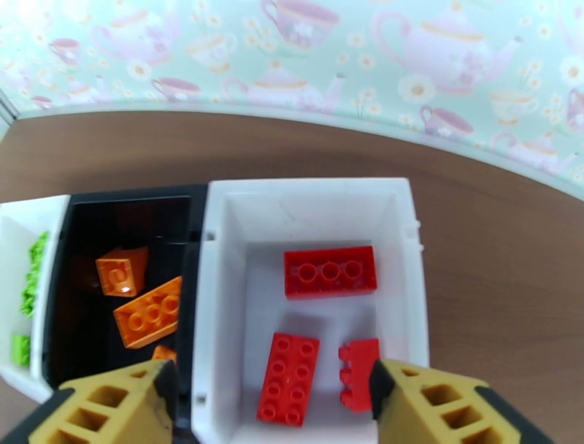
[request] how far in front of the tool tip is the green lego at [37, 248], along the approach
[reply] 13.6 cm
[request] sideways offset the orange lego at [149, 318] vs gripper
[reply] 10.0 cm left
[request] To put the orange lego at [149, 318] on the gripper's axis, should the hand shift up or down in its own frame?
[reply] Down
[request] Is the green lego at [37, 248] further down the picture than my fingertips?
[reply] No
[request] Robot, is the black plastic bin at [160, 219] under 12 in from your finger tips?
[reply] Yes
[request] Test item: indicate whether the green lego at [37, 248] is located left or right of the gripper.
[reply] Left
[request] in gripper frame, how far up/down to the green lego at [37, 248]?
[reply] 4.1 cm down
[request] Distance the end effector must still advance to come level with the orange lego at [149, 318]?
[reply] 9.3 cm
